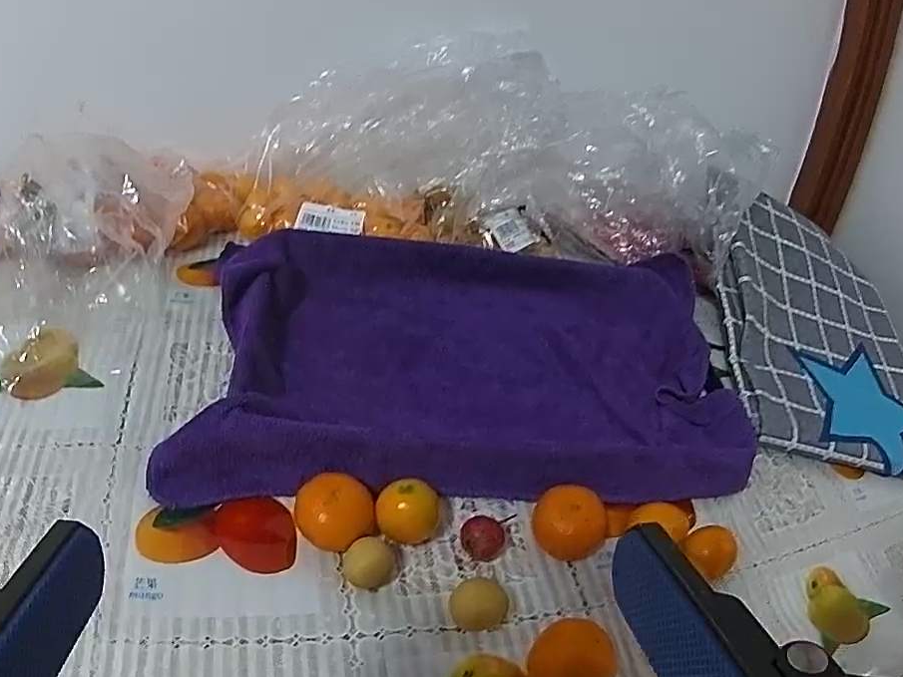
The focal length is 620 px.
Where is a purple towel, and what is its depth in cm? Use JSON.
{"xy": [482, 373], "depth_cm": 41.6}
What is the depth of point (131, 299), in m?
0.436
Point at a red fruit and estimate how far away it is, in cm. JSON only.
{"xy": [482, 534], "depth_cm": 29.9}
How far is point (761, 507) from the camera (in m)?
0.340
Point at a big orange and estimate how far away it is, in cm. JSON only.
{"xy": [332, 507], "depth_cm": 29.3}
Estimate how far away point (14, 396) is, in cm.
35.4
